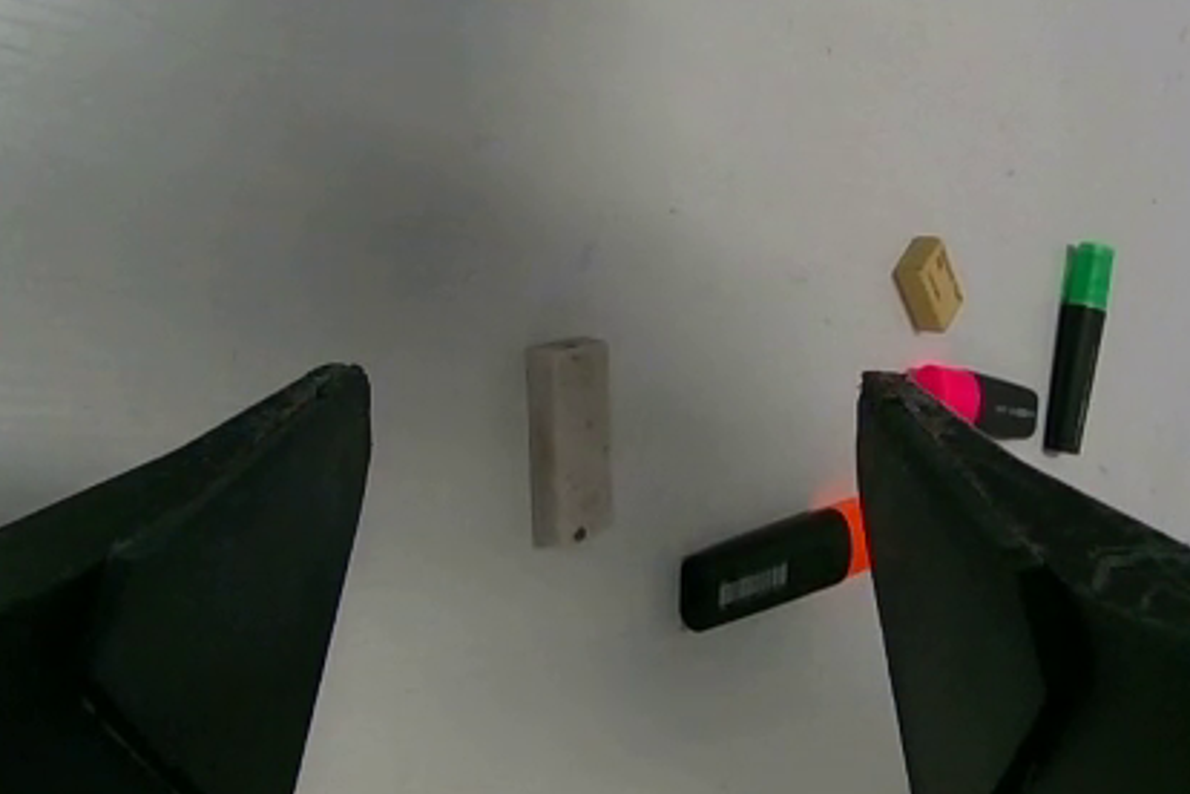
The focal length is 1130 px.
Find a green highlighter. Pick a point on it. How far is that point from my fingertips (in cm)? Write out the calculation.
Where the fingertips would meet: pixel (607, 394), depth ≈ 14.9 cm
Green highlighter: pixel (1079, 346), depth ≈ 55.5 cm
Forward = object depth - fingertip depth = 55.5 - 14.9 = 40.6 cm
Right of the fingertips ≈ 21.8 cm
Down from the fingertips ≈ 2.2 cm
Distance = √(forward² + right² + down²) = √(40.6² + 21.8² + 2.2²) = 46.1 cm
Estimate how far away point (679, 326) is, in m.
0.348
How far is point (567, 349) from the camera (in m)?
0.299
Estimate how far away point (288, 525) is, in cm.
11.9
